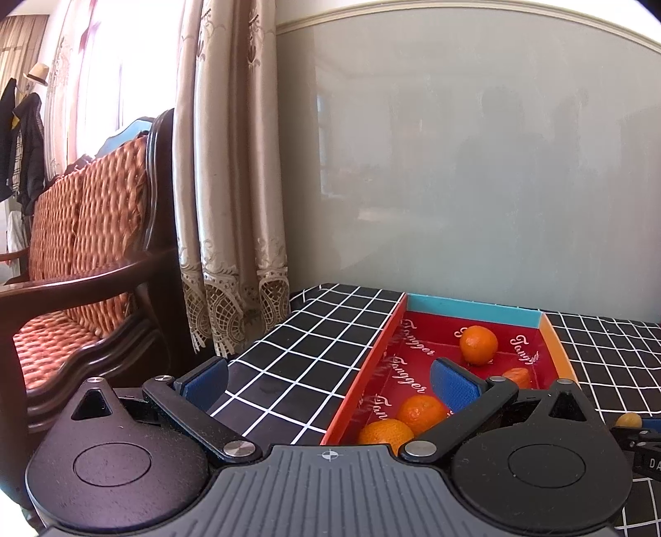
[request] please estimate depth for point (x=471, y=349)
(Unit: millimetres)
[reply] 287 millimetres.
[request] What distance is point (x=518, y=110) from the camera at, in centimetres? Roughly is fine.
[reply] 38 centimetres.
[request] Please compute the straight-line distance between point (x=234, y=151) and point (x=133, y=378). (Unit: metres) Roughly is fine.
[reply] 0.50 metres.
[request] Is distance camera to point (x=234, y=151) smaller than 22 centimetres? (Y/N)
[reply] N.
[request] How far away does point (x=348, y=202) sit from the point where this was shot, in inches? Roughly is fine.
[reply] 22 inches.
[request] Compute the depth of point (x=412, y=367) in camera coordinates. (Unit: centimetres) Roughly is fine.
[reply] 31 centimetres.
